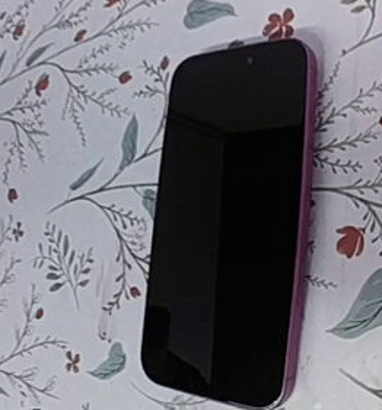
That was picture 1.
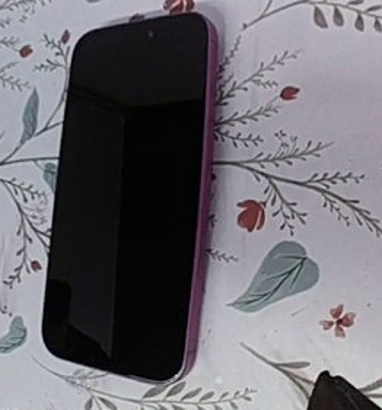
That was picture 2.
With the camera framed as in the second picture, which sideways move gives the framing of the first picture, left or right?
Left
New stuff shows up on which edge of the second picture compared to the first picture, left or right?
Right
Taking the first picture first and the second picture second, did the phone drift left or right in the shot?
Left
